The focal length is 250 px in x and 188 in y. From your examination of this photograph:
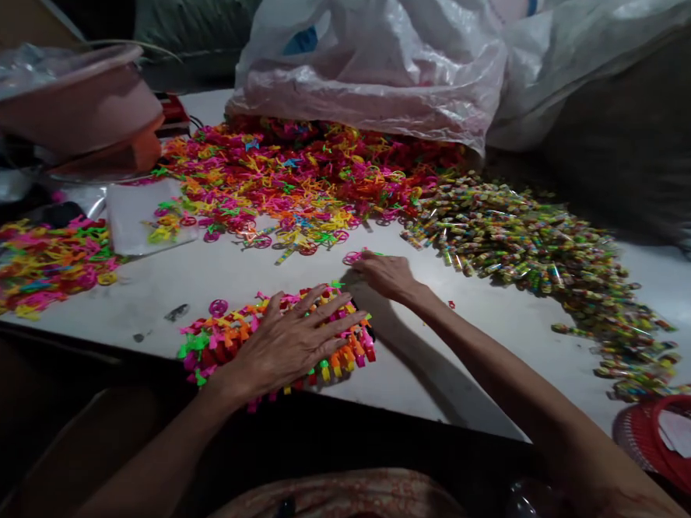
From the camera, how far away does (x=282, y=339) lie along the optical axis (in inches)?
9.91

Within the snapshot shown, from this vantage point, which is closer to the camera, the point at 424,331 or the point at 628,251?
the point at 424,331

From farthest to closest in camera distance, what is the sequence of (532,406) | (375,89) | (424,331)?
(375,89) → (424,331) → (532,406)

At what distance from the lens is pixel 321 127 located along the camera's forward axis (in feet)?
1.869

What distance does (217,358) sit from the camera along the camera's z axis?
28.6 cm

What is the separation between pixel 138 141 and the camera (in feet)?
1.692

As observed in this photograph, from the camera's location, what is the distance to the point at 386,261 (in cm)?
36.1

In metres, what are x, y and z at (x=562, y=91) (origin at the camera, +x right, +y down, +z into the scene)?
(0.347, -0.357, 0.395)

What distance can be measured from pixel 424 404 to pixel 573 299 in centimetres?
32.8

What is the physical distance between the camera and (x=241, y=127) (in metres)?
0.609

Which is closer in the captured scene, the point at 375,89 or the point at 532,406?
the point at 532,406

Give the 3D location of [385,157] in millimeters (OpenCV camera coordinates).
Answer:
(87, -297, 537)

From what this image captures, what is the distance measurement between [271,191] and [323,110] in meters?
0.238

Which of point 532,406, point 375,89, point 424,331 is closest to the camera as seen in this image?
point 532,406

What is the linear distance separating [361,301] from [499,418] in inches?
10.07

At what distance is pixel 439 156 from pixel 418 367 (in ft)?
1.771

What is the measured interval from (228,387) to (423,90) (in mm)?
626

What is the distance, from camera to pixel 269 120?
1.882 ft

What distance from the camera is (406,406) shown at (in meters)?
0.331

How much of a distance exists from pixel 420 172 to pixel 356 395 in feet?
1.780

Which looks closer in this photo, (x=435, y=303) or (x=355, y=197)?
(x=435, y=303)

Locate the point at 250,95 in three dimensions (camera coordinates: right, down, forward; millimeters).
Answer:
(-214, -490, 536)

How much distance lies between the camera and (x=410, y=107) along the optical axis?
0.434m
